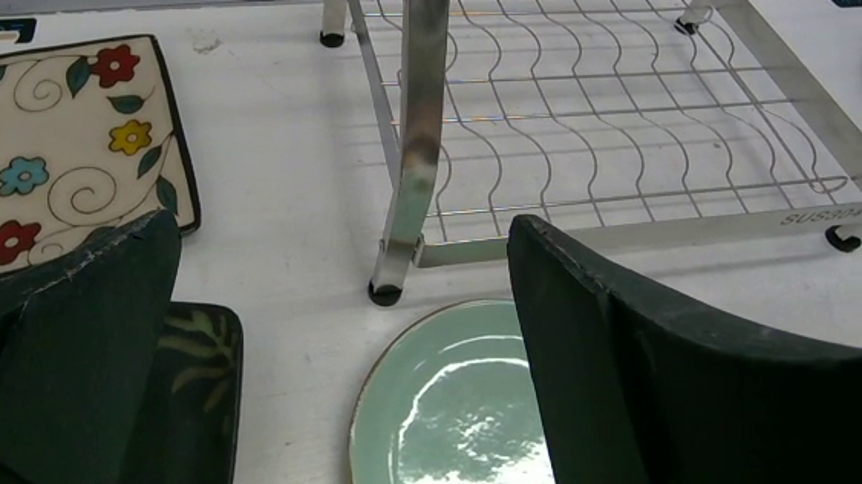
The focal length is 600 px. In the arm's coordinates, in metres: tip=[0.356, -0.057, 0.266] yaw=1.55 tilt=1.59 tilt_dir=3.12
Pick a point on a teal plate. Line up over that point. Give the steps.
Teal plate: at (446, 432)
Going straight down, the gripper lands at: (304, 474)
Gap right in the image ≈ 0.084 m
Gap up in the image ≈ 0.025 m
Image right, in the arm's axes = (cos(yaw), sin(yaw)) = (cos(1.55), sin(1.55)) = (0.021, 1.000)
Image up, in the arm's axes = (-sin(yaw), cos(yaw)) = (-1.000, 0.021)
Move = gap right × image right + gap up × image up = 0.084 × (0.021, 1.000) + 0.025 × (-1.000, 0.021) = (-0.023, 0.085) m
New position = tip + move = (0.356, -0.057) + (-0.023, 0.085) = (0.333, 0.028) m
Length of the move = √((-0.023)² + 0.085²) = 0.088 m
Lined up already (within 0.02 m)? 0.088 ≥ 0.02, so no
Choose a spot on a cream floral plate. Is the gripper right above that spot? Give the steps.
Cream floral plate: at (22, 153)
Going straight down, the gripper lands at: (304, 474)
Gap right in the image ≈ -0.226 m
Gap up in the image ≈ 0.208 m
Image right, in the arm's axes = (cos(yaw), sin(yaw)) = (cos(1.55), sin(1.55)) = (0.021, 1.000)
Image up, in the arm's axes = (-sin(yaw), cos(yaw)) = (-1.000, 0.021)
Move = gap right × image right + gap up × image up = -0.226 × (0.021, 1.000) + 0.208 × (-1.000, 0.021) = (-0.213, -0.222) m
New position = tip + move = (0.356, -0.057) + (-0.213, -0.222) = (0.143, -0.279) m
Length of the move = √((-0.213)² + (-0.222)²) = 0.308 m
Lined up (within 0.02 m)? 0.308 ≥ 0.02, so no
